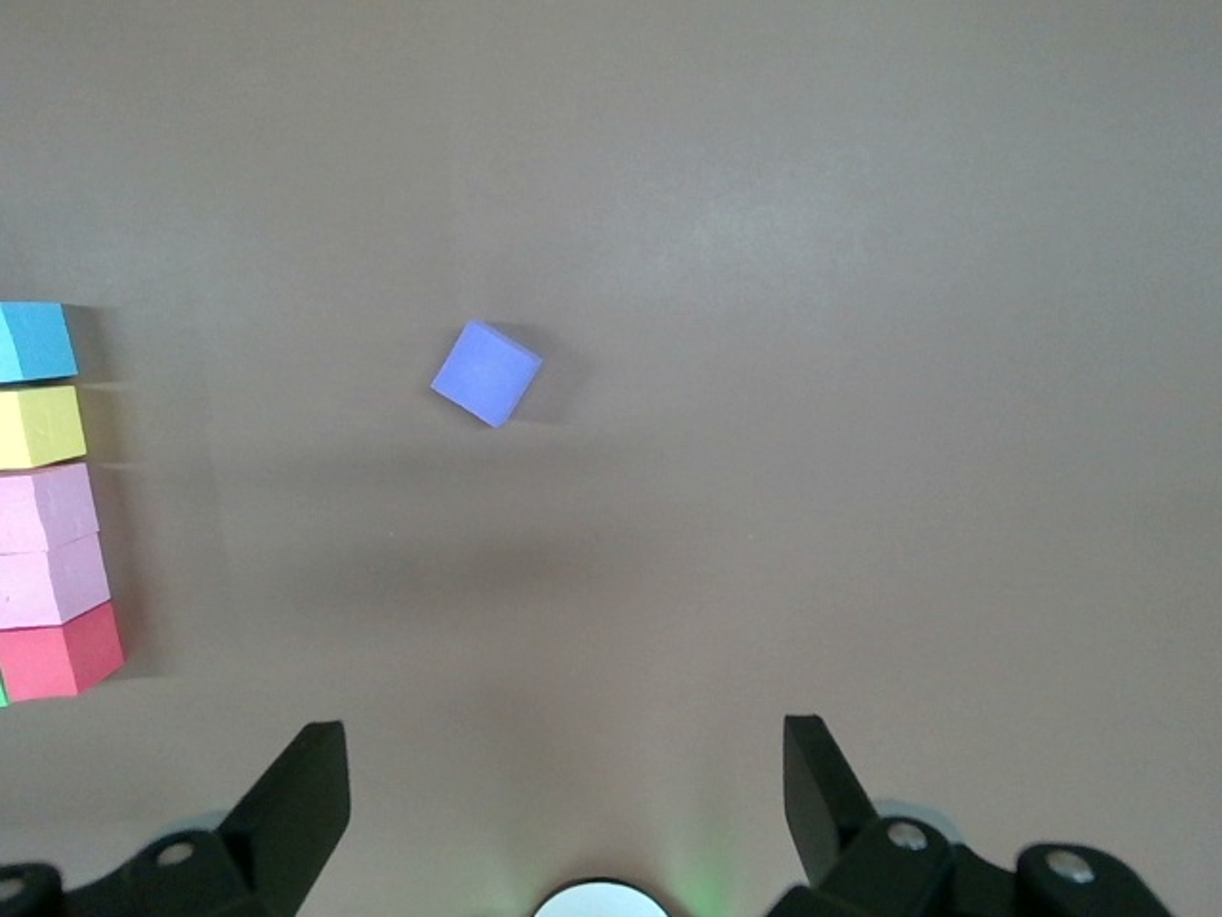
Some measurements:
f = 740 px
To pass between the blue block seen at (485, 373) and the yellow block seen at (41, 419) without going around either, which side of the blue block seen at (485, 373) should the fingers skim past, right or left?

left

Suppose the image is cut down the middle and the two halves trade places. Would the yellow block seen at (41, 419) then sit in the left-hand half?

no

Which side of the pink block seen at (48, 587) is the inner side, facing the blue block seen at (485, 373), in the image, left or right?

right

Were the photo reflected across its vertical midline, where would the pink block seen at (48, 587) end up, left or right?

right

